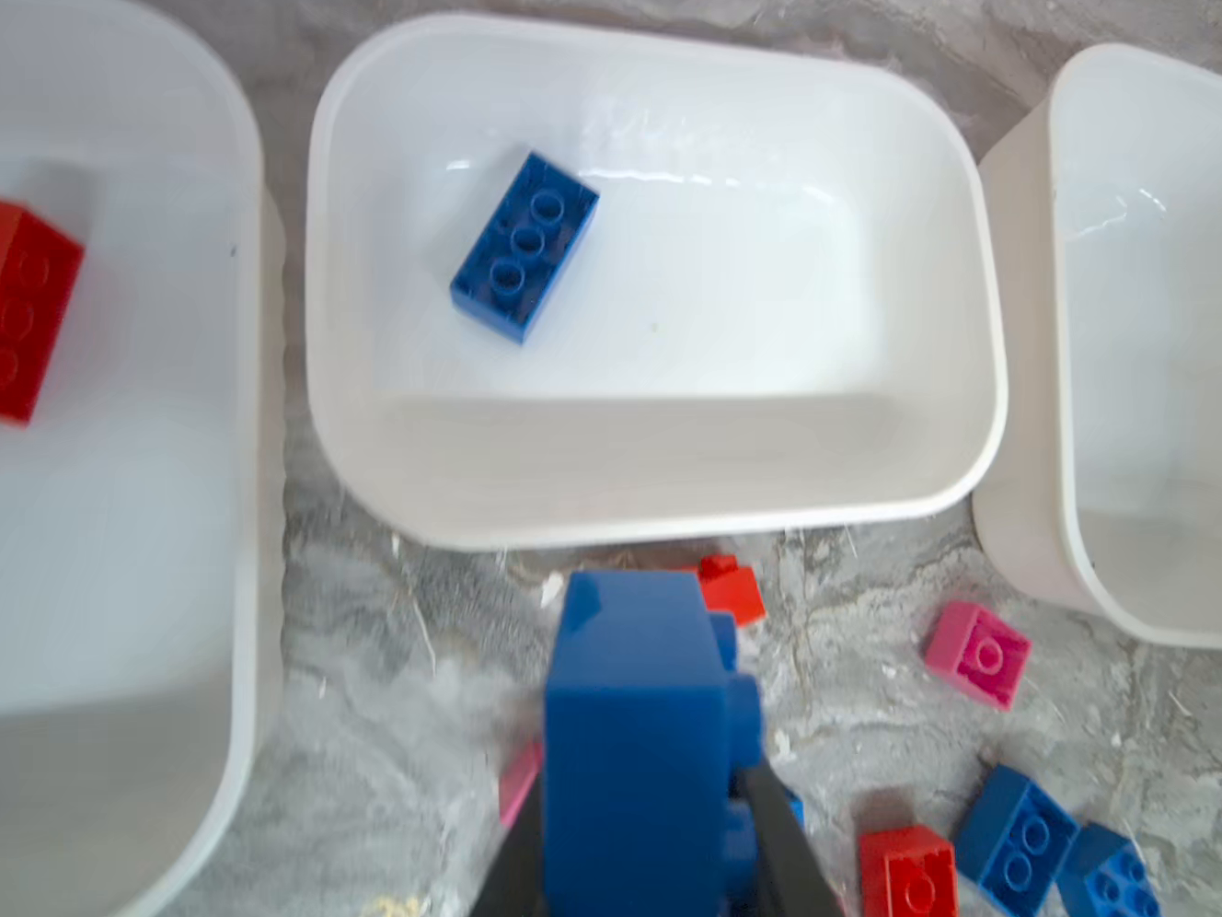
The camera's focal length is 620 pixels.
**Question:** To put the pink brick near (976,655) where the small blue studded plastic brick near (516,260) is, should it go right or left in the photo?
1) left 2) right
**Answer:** 1

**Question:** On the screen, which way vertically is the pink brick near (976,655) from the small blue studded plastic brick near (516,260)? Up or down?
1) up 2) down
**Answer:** 2

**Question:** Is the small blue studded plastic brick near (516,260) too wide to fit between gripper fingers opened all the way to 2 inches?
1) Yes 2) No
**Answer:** 2

